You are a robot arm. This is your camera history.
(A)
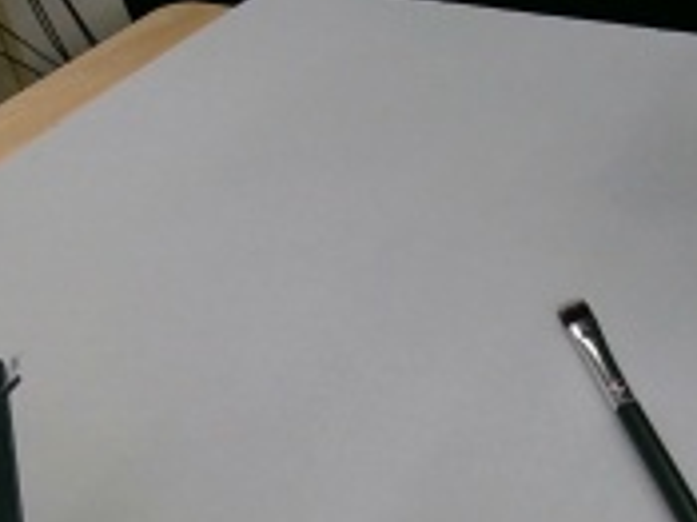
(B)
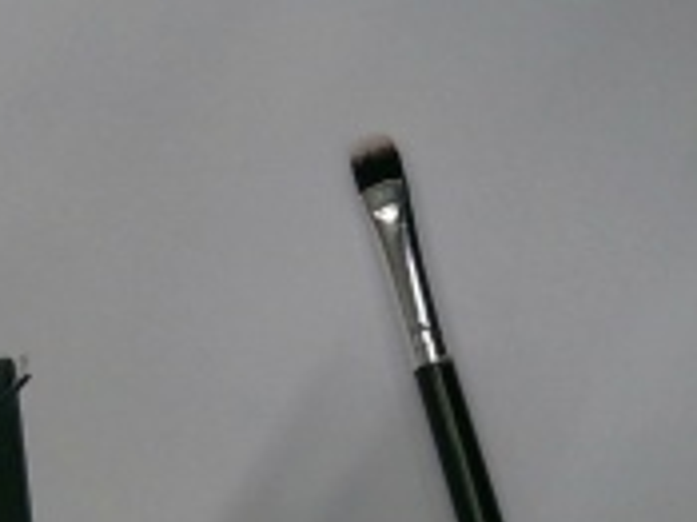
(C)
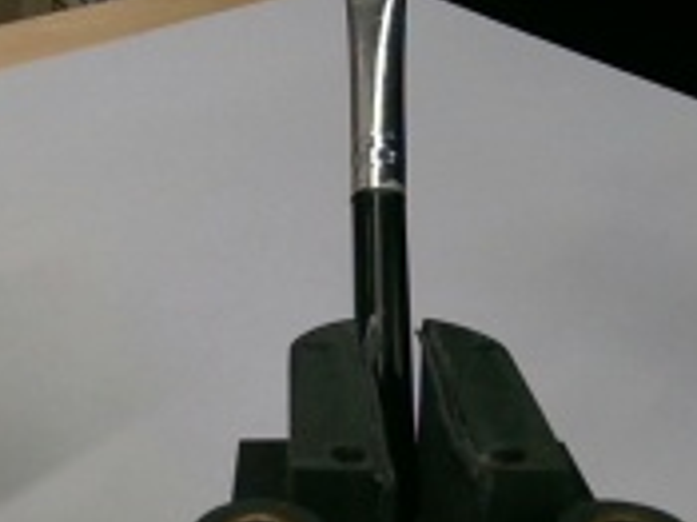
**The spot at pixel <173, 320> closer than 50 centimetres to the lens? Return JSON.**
{"value": true}

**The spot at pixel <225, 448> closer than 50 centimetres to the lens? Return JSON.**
{"value": true}

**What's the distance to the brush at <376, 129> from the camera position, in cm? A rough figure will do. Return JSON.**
{"value_cm": 10}

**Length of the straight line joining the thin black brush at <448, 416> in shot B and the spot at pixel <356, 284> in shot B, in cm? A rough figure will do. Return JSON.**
{"value_cm": 3}

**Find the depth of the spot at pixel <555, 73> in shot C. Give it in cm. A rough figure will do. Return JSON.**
{"value_cm": 50}

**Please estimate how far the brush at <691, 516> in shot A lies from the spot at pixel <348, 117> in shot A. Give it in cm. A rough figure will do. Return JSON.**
{"value_cm": 26}

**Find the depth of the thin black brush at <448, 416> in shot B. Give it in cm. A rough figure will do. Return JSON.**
{"value_cm": 15}

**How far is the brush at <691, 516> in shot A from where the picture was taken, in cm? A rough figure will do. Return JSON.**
{"value_cm": 22}

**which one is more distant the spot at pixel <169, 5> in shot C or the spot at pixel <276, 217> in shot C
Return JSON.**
{"value": "spot at pixel <169, 5> in shot C"}

